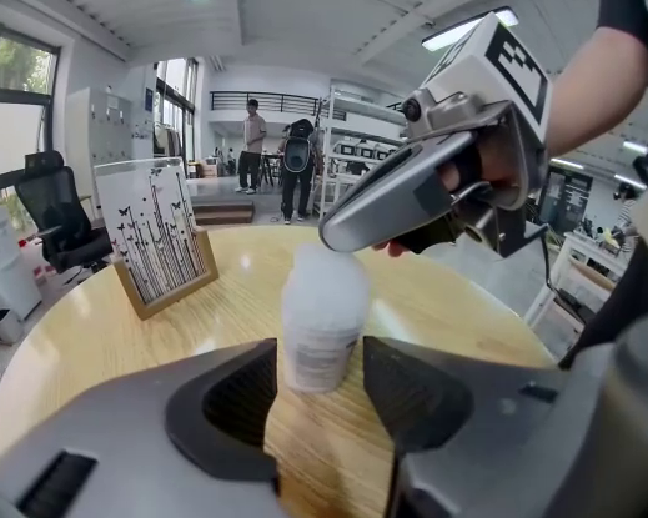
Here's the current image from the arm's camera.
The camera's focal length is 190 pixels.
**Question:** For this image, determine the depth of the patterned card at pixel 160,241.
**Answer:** roughly 14.3 cm

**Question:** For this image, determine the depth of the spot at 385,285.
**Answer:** roughly 25.4 cm

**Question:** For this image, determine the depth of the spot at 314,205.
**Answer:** roughly 330.1 cm

